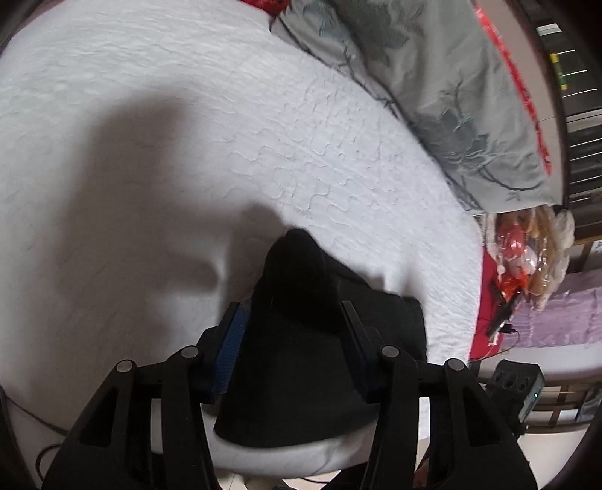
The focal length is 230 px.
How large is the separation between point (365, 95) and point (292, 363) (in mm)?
346

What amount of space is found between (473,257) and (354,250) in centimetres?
44.6

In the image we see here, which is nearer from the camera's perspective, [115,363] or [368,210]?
[115,363]

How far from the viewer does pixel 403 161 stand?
0.939 feet

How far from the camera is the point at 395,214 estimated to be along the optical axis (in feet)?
0.829

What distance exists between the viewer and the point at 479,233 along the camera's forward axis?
503 millimetres

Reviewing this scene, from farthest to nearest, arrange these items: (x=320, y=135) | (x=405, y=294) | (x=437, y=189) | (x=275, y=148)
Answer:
(x=437, y=189), (x=405, y=294), (x=320, y=135), (x=275, y=148)

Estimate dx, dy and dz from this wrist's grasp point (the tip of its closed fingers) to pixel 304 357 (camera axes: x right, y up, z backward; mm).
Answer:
(7, -34, -1)

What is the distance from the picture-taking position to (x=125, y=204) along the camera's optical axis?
0.377ft

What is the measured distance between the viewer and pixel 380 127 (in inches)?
10.78

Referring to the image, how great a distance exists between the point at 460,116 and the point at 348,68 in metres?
0.186

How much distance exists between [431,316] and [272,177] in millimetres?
301

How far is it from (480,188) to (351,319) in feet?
1.563

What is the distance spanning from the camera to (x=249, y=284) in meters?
0.154

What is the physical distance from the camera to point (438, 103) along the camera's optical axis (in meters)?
0.245

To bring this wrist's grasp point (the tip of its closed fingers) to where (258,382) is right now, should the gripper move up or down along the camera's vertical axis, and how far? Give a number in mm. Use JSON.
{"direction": "down", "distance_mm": 46}

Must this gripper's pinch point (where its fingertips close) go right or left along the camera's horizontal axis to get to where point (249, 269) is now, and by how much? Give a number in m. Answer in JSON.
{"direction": "left", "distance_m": 0.029}

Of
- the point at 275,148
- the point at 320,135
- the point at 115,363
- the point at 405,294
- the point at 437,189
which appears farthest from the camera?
the point at 437,189

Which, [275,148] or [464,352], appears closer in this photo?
[275,148]

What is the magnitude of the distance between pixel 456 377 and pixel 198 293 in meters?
0.140

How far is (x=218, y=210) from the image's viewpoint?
0.486 ft

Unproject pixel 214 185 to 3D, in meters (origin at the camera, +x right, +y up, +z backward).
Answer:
(-0.054, 0.042, -0.149)

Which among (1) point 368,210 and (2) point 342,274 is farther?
(1) point 368,210

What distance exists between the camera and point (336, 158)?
0.213 metres

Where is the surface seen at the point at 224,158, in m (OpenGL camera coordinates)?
(-0.050, 0.064, -0.155)

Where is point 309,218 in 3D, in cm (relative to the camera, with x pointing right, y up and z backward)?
(1.3, 2.3, -18.6)

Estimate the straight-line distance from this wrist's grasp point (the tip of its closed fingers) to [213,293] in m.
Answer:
0.051
